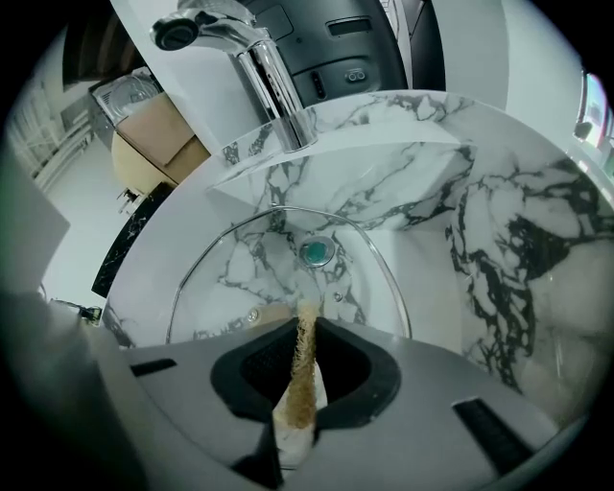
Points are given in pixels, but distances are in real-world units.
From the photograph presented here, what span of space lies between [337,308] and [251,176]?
20.5 centimetres

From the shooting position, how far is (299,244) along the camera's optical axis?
246mm

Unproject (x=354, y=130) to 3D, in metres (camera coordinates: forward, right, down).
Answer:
(0.147, 0.056, -0.142)

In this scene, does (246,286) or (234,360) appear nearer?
(234,360)

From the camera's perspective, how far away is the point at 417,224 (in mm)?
175

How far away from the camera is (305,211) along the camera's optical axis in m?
0.216

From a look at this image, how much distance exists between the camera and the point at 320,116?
0.157 metres

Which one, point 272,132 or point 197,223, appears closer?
point 272,132

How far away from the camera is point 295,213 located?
0.225 m

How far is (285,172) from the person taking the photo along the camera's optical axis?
6.46 inches

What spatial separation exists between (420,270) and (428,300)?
3.8 centimetres

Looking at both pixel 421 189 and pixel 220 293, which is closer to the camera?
pixel 421 189

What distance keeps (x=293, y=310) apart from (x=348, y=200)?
0.525ft

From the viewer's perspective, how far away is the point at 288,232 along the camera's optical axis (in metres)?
0.273

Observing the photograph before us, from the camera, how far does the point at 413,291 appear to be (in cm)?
14.4

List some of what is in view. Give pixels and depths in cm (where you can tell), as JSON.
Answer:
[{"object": "chrome faucet", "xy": [258, 58]}, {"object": "teal drain plug", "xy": [316, 252], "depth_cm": 22.4}, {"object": "glass", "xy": [254, 265]}]

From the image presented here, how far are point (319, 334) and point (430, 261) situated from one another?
16.7 cm

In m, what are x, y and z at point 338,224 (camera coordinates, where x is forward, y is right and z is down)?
(0.223, 0.046, -0.034)
